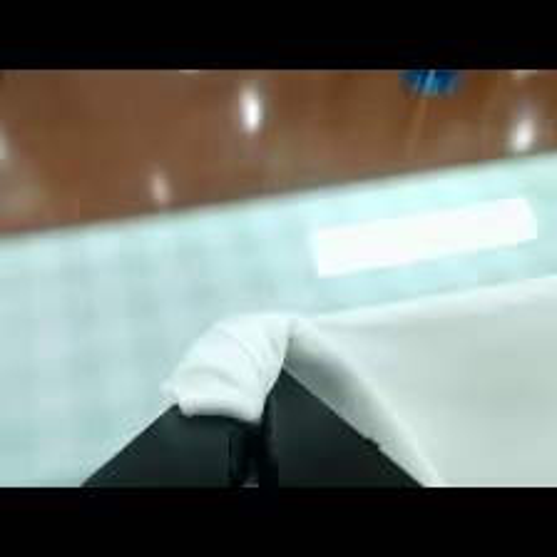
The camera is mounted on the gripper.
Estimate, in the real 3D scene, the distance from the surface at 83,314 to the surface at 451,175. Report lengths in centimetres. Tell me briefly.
I'd say 59.0 cm.

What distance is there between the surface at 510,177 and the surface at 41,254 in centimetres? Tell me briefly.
I'd say 71.2 cm.

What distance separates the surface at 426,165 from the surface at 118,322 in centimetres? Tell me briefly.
They're about 53.9 cm apart.

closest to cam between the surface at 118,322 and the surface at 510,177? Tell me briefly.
That's the surface at 118,322.

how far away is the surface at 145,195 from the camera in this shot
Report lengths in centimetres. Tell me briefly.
It's 88.8 cm away.

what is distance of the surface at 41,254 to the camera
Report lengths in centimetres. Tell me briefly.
Estimated at 81.3 cm.

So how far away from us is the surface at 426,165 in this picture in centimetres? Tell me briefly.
The surface at 426,165 sits about 94.6 cm away.

